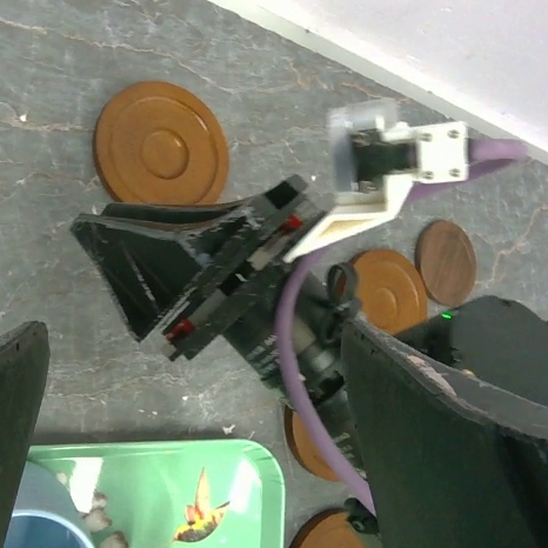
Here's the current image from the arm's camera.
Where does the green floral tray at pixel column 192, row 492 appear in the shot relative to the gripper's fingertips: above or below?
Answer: The green floral tray at pixel column 192, row 492 appears below the gripper's fingertips in the shot.
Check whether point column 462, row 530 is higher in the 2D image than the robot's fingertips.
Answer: No.
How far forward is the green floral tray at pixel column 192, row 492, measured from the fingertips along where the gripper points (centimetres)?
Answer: Around 3.0 cm to go.
